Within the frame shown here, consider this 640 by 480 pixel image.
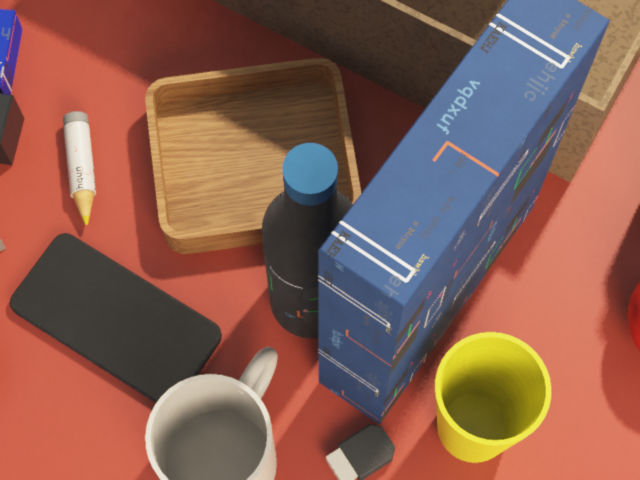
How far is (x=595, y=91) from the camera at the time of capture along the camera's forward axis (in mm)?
991

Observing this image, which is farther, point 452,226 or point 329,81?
point 329,81

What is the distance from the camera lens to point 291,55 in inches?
39.56

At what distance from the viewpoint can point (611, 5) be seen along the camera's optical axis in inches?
40.01

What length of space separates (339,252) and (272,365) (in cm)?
23.1

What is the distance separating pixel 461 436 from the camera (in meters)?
0.801

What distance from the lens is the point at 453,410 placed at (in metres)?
0.907

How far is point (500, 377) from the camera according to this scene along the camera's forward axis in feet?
2.854

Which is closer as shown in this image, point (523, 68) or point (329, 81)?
point (523, 68)

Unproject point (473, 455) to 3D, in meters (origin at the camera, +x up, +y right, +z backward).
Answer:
(-0.139, 0.099, -0.858)

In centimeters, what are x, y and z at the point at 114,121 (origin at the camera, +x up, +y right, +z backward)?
(8.8, -15.2, -98.6)

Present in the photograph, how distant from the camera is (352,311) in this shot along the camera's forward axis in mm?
717

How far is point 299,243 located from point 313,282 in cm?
4.3

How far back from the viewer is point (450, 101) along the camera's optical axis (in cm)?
69.1

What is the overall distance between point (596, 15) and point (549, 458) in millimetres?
328

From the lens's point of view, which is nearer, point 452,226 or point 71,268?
point 452,226

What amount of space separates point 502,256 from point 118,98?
30.6cm
